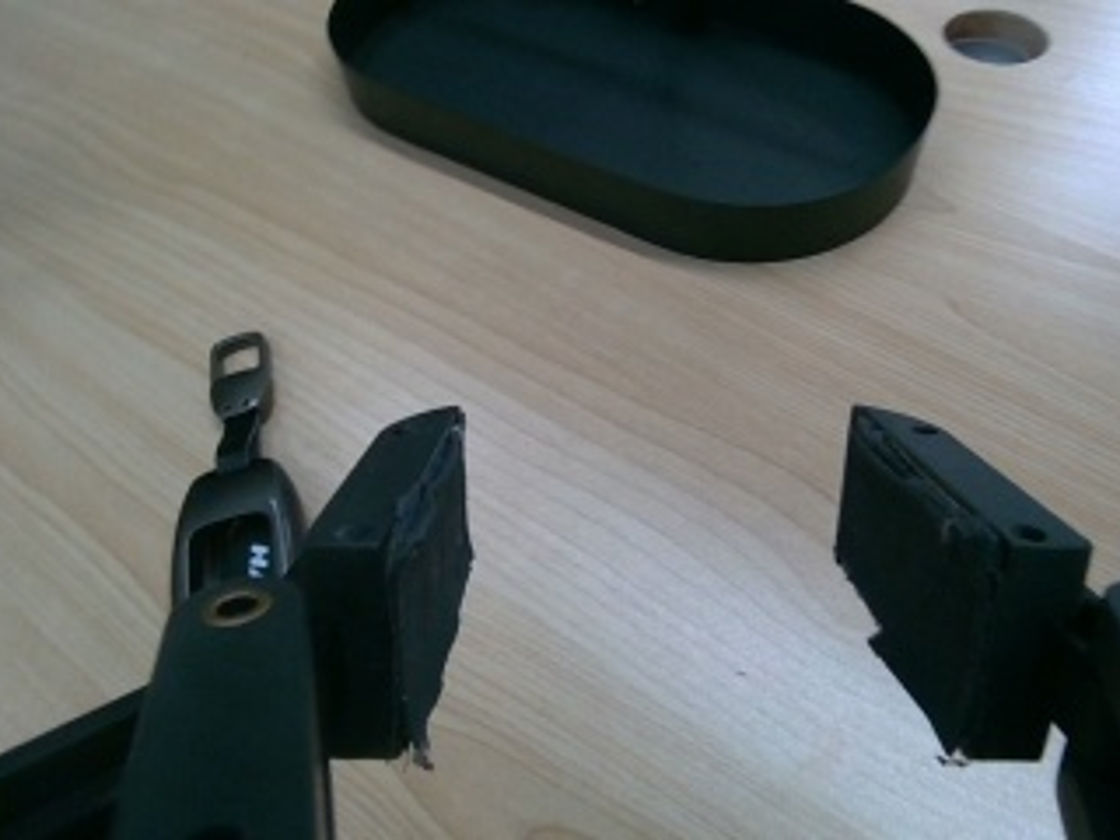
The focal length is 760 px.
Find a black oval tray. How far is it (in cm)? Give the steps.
Location: (712, 124)
Edge pixels: (390, 131), (922, 131)
Apparent size = 922 - 390 = 532 px
Real size ≈ 24.1 cm
Distance from the camera = focal length × real size / apparent size = 760 × 24.1 / 532 = 34.4 cm
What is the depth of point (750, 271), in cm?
30.0
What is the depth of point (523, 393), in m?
0.28
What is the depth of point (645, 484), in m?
0.25
